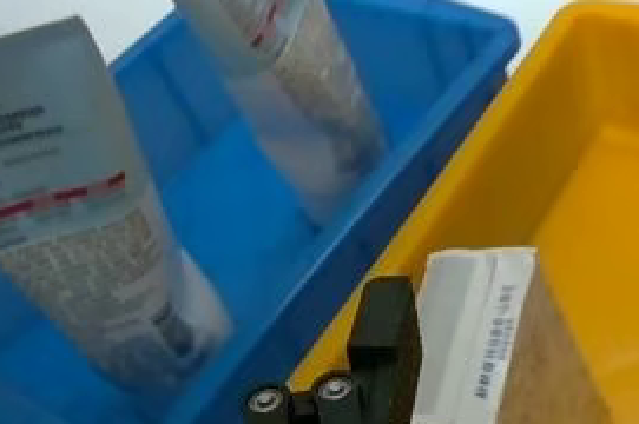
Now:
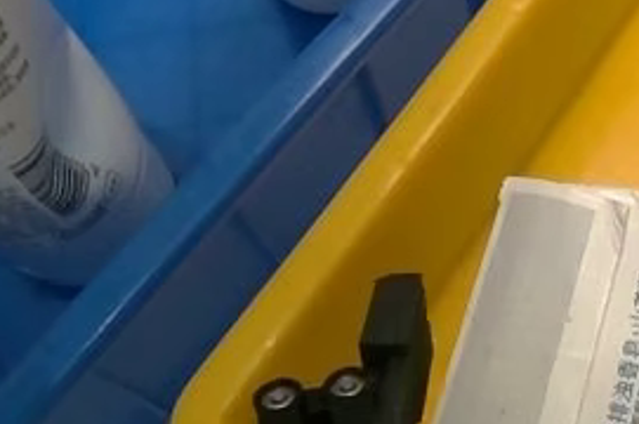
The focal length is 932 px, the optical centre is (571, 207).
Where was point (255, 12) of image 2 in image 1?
[302, 240]
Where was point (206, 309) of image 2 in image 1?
hidden
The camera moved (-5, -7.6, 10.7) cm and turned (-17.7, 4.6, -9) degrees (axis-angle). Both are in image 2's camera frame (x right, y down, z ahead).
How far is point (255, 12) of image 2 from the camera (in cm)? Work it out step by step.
Match in image 1: (302, 240)
Lens distortion: small
Corrected for the turn = (302, 240) rotated by (17.7, -4.6, 9) degrees = (226, -110)
Shift in y = -110 - 12 = -122 px
Pixels from centre = -110 - 207 = -317 px
Depth = (focal length * move down - pixels from centre * move ahead) / shift = (932 * (-7.6) - (-317) * 10.7) / (-122) = (-7083.2 - (-3391.9)) / (-122) = -3691.3 / (-122) = 30.3 cm
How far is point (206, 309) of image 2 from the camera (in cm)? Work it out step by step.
Match in image 1: hidden, so can't triangulate
Estimated depth: about 23.0 cm
